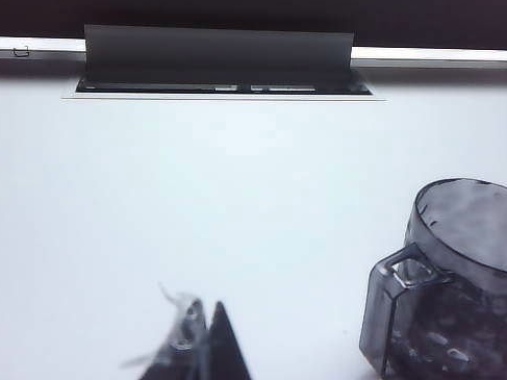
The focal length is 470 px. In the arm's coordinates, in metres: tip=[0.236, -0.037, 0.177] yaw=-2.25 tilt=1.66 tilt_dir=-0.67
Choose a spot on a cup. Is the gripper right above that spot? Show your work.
Cup: at (461, 302)
Spot straight below the gripper: below the picture
Offset right in the picture ~ 0.106 m
Offset up in the picture ~ 0.096 m
Picture right, in the arm's axes = (cos(yaw), sin(yaw)) = (cos(-2.25), sin(-2.25)) = (-0.628, -0.778)
Picture up, in the arm's axes = (-sin(yaw), cos(yaw)) = (0.778, -0.628)
Move = offset right * picture right + offset up * picture up = 0.106 * (-0.628, -0.778) + 0.096 * (0.778, -0.628) = (0.008, -0.143) m
Goal = tip + move = (0.236, -0.037) + (0.008, -0.143) = (0.244, -0.180) m
Length of the move = sqrt(0.008**2 + (-0.143)**2) = 0.143 m
Lined up (within 0.02 m)? 0.143 >= 0.02, so no
